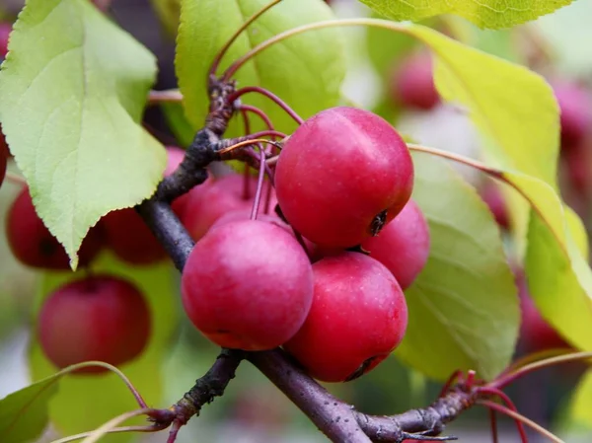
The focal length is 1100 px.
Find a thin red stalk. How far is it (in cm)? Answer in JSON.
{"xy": [246, 165], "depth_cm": 24.5}
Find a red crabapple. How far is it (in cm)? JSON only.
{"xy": [342, 177], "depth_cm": 20.4}
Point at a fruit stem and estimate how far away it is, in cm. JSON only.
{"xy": [267, 96], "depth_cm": 23.5}
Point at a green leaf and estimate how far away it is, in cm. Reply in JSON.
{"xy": [460, 282], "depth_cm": 26.8}
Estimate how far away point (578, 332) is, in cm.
26.5
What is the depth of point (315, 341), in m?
0.210
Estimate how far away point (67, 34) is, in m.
0.233
